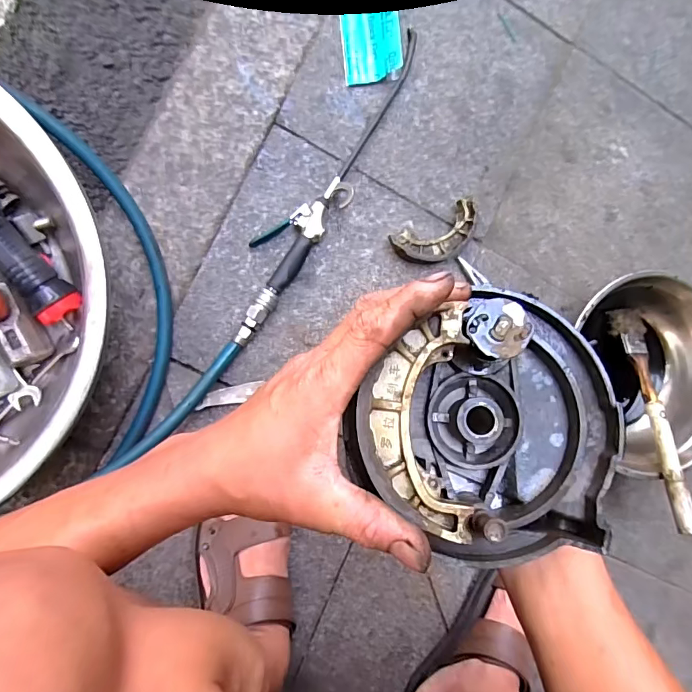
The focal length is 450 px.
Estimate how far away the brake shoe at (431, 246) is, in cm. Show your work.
Opposite edges: (394, 251), (476, 208)
Physical size across the view ≈ 11.4 cm
Apparent size = √((476 - 394)² + (251 - 208)²) = 93 px
Depth = focal length · physical size / apparent size = 450 · 11.4 / 93 = 55.2 cm
